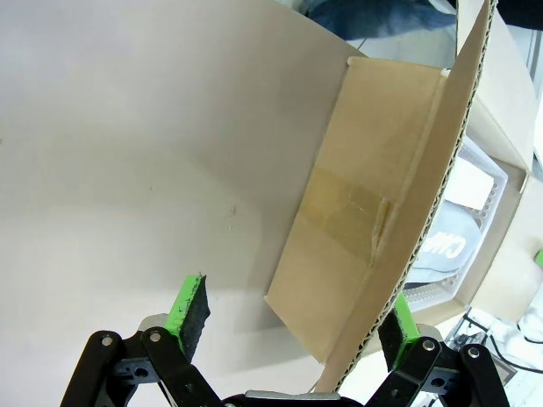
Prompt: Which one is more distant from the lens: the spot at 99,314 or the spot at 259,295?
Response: the spot at 259,295

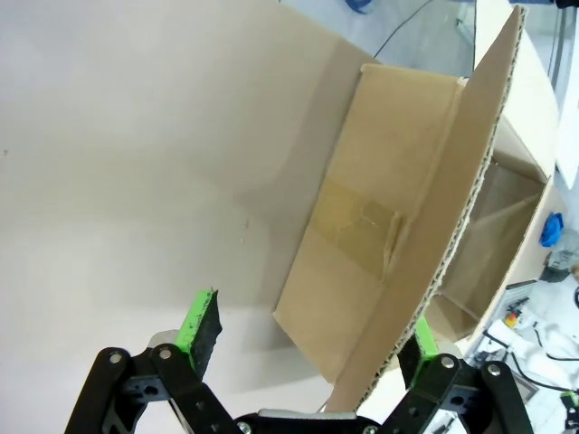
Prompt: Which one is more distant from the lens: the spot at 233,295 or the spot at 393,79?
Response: the spot at 233,295

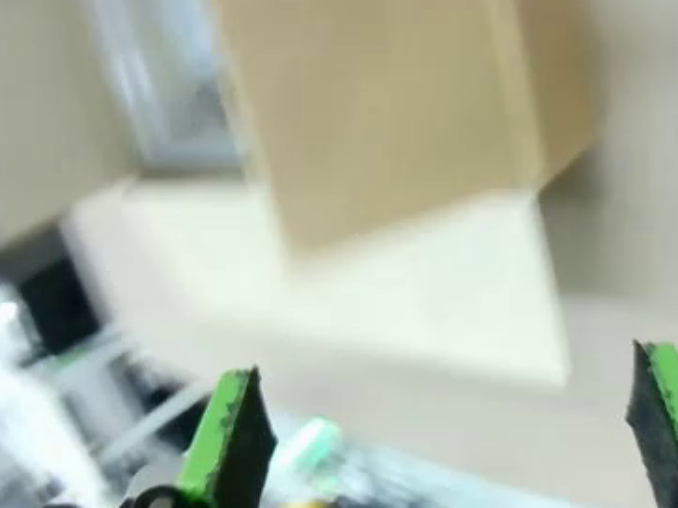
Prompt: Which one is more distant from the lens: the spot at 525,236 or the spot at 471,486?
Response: the spot at 471,486

